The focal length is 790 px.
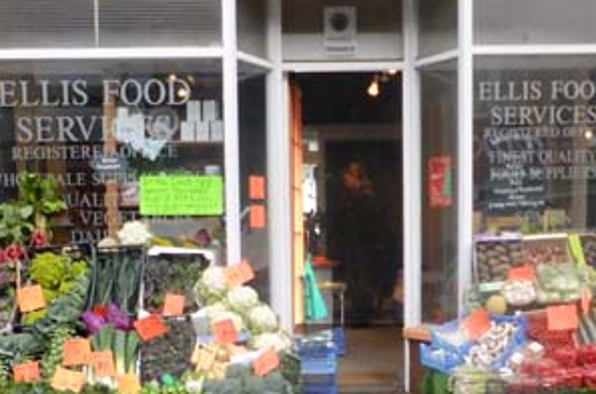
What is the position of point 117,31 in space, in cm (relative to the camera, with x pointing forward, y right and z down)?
(600, -134, -121)

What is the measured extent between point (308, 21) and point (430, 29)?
40.3 inches

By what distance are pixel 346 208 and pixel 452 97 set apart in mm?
2137

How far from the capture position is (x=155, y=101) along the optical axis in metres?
6.10

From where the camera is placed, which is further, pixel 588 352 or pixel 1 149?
pixel 1 149

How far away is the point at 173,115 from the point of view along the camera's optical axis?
6.12 meters

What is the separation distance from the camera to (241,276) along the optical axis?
18.1ft

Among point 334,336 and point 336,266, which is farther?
point 336,266

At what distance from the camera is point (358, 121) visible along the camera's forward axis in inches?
308

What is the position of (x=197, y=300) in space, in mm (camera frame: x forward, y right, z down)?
(5514, -706, 729)

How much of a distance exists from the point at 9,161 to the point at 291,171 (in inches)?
91.2

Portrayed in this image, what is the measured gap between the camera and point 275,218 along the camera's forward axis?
6558mm

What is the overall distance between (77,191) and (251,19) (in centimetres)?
192

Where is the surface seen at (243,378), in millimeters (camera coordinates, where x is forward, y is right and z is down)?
(4752, -332, 1112)

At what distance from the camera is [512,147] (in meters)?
6.20

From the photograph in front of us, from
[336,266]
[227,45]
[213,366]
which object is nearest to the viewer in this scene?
[213,366]

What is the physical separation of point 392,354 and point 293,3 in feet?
10.4

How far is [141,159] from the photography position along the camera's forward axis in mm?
6116

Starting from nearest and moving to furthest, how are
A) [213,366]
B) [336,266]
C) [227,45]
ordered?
[213,366]
[227,45]
[336,266]

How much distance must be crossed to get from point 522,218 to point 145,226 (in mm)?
2938

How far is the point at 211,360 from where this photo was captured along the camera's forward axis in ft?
16.2

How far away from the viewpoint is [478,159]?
618 cm
